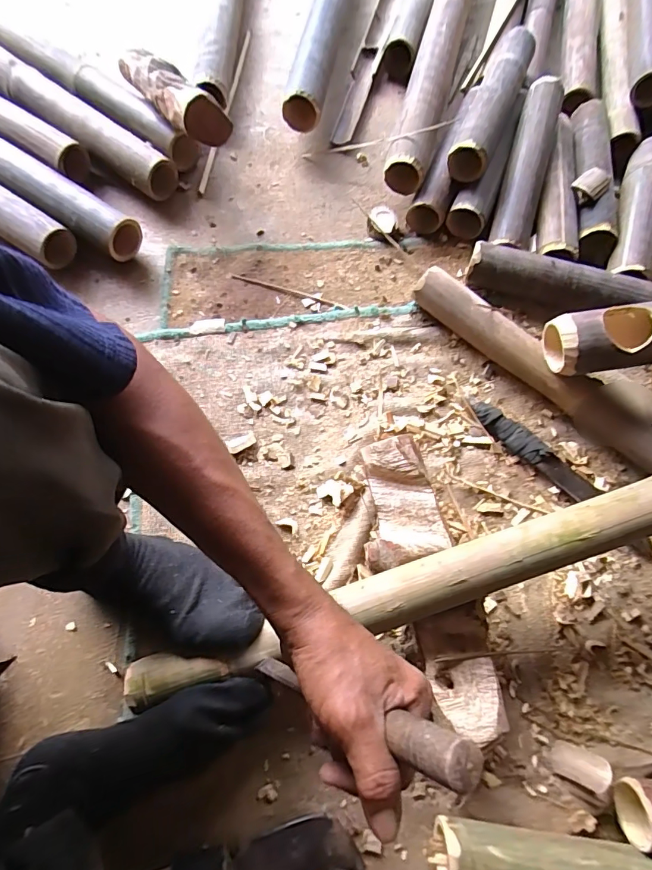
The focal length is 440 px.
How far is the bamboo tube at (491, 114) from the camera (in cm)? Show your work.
Endpoints: (526, 28), (457, 182)
Real span ≈ 25.4 cm
Span in the image = √((526 − 457)² + (182 − 28)²) = 169 px
Depth = focal length × real span / span in the image = 440 × 25.4 / 169 = 66.1 cm
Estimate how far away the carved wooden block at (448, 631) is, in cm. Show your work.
Endpoints: (365, 446), (488, 748)
Real span ≈ 36.5 cm
Span in the image = √((488 − 365)² + (748 − 446)²) = 326 px
Depth = focal length × real span / span in the image = 440 × 36.5 / 326 = 49.3 cm
